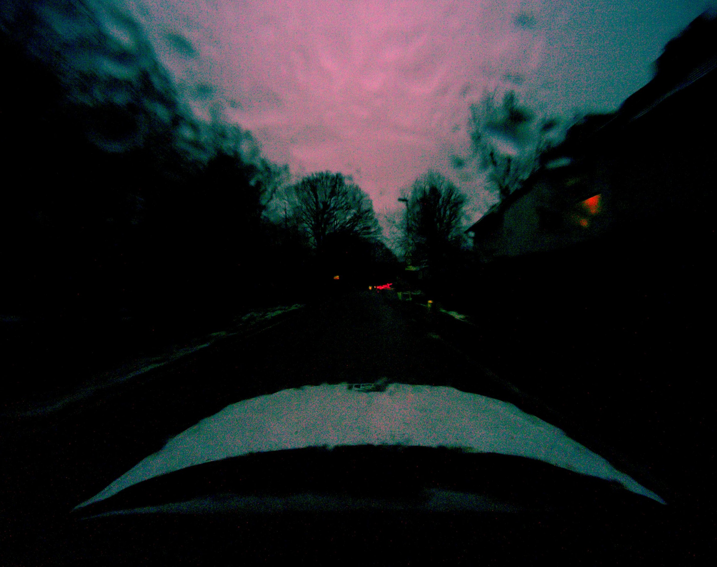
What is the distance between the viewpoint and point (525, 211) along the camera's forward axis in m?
13.4

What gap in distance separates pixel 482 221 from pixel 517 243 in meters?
2.37

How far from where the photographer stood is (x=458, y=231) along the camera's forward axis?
2357cm

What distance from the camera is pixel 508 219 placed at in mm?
13368

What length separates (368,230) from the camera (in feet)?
119

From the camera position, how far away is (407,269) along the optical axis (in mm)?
20052

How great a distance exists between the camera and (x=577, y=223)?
1277 centimetres

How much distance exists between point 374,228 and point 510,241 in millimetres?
28771

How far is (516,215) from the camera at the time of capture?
1335 centimetres

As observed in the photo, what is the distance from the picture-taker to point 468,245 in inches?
962

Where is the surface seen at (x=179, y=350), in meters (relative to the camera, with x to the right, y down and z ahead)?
(-4.46, 1.63, 6.52)

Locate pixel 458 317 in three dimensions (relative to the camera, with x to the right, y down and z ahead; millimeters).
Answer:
(3713, 1379, 10476)

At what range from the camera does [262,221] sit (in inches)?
632

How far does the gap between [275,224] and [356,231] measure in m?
17.0

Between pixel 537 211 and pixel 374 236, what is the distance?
30069mm

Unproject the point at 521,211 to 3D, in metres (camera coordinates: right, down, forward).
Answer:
(7.86, -3.45, 13.39)

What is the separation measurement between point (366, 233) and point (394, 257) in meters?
17.0
